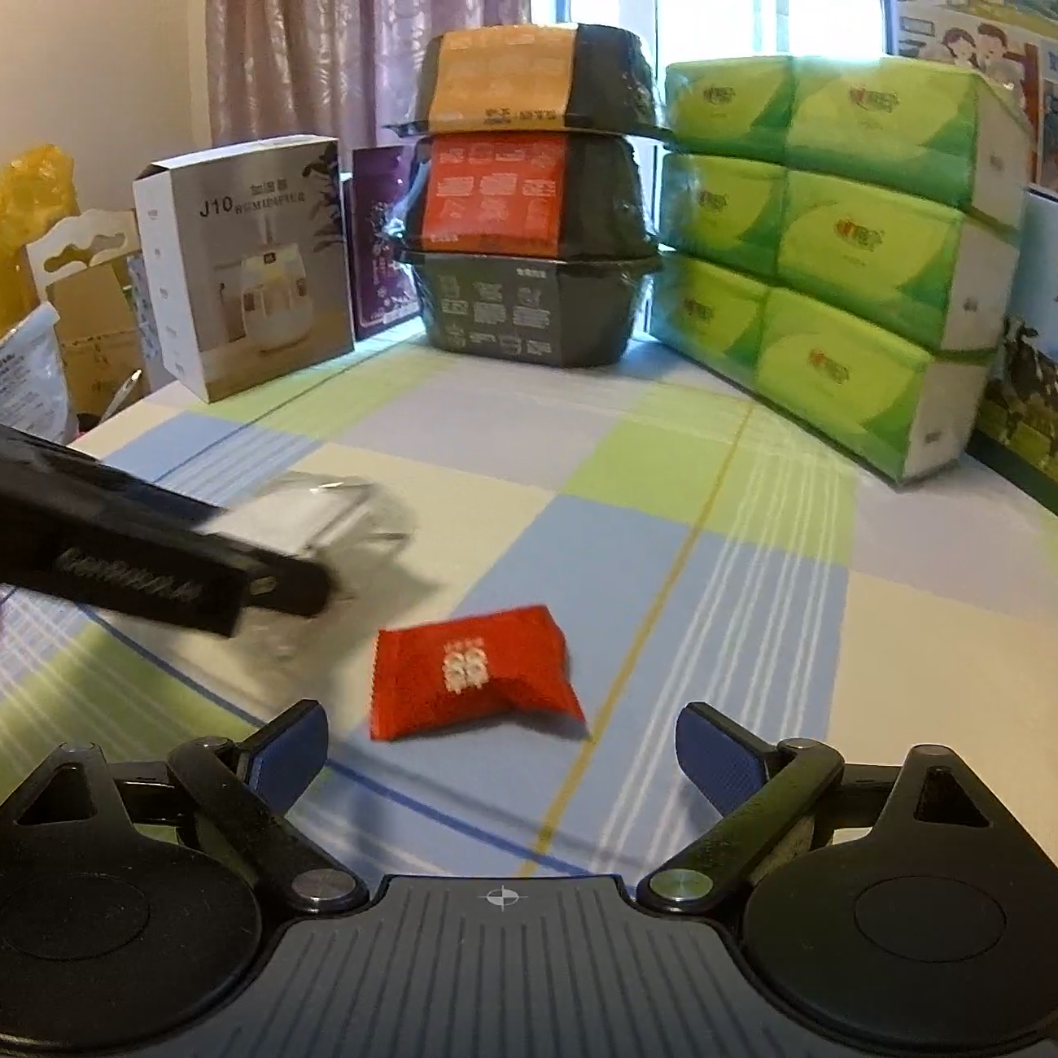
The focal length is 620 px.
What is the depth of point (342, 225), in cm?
40.5
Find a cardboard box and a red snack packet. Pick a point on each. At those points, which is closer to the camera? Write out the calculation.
Cardboard box: at (242, 225), depth ~ 35.1 cm
Red snack packet: at (460, 670), depth ~ 18.5 cm
Depths: 18.5 < 35.1
Closer to the camera: red snack packet
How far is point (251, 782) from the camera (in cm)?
9.0
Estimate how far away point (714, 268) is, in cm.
38.4
